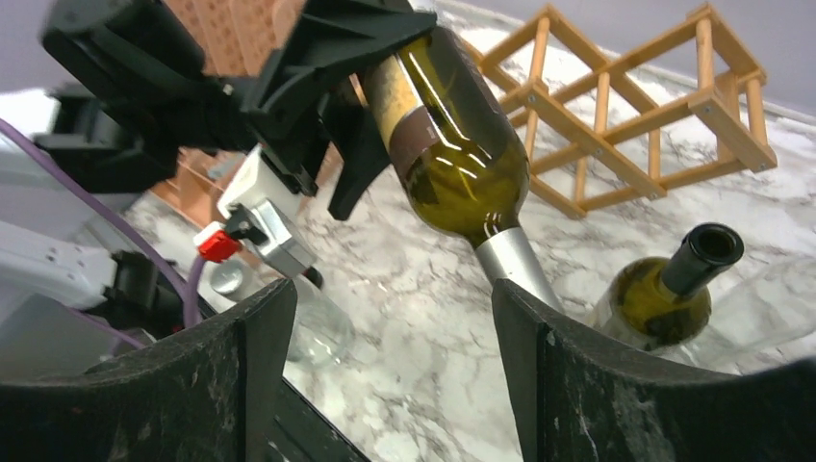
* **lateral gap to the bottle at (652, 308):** right by 19.3 centimetres
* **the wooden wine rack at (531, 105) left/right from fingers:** right by 12.6 centimetres
